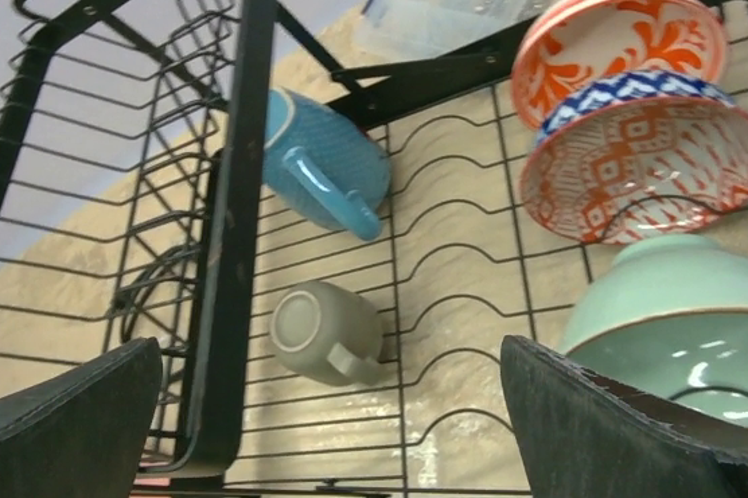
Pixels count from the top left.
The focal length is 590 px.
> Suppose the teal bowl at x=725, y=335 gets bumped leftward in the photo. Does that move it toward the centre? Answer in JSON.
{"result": "yes"}
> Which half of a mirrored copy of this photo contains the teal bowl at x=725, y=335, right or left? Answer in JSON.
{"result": "left"}
